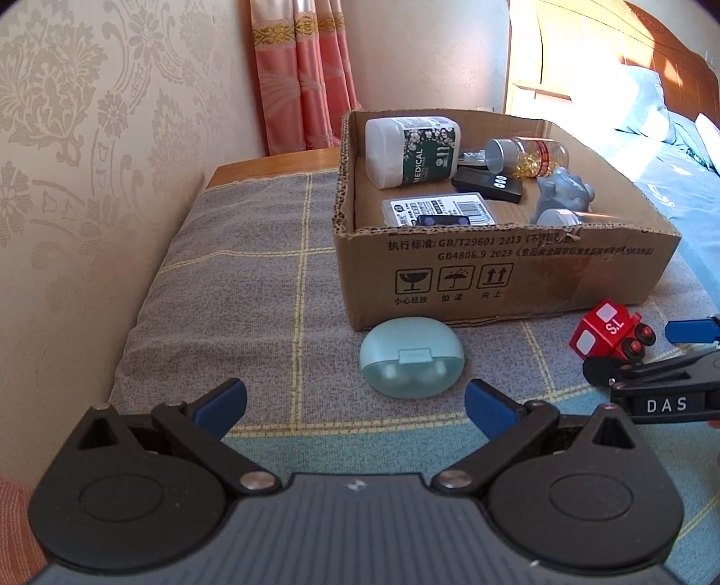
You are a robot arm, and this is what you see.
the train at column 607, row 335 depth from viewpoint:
16.3 centimetres.
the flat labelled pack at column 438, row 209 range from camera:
25.2 centimetres.
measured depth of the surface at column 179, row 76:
31.4 centimetres.
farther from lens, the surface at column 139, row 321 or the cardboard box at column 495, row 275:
The surface at column 139, row 321.
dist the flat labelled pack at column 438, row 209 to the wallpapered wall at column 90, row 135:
28.9 centimetres.
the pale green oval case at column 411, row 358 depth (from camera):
17.5 centimetres.
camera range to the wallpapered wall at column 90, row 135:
17.5 centimetres.
